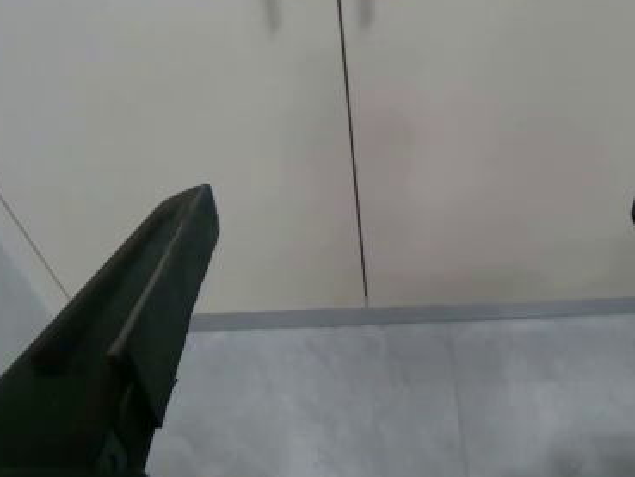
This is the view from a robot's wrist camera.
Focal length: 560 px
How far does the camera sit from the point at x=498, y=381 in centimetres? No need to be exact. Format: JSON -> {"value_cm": 78}
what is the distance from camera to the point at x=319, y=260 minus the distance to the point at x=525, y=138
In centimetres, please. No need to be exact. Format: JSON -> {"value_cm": 14}
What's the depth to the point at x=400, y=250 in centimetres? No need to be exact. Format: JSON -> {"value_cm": 68}
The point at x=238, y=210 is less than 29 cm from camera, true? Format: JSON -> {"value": false}
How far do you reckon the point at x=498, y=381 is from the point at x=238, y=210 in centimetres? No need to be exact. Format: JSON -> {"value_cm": 44}
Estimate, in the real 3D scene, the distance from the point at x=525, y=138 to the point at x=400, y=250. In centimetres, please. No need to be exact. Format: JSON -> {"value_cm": 21}
